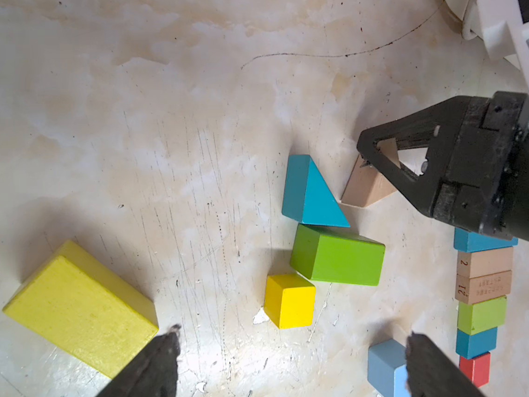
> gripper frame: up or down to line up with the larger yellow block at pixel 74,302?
down
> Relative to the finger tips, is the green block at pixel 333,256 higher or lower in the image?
higher
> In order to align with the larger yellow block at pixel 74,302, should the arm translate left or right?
left
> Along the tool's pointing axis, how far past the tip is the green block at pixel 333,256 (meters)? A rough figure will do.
0.10 meters
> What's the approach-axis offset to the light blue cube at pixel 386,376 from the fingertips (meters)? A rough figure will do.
0.09 meters
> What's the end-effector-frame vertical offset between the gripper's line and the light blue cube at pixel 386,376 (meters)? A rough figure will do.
down: 0.16 meters
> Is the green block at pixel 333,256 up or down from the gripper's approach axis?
down
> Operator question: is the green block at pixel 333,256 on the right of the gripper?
yes
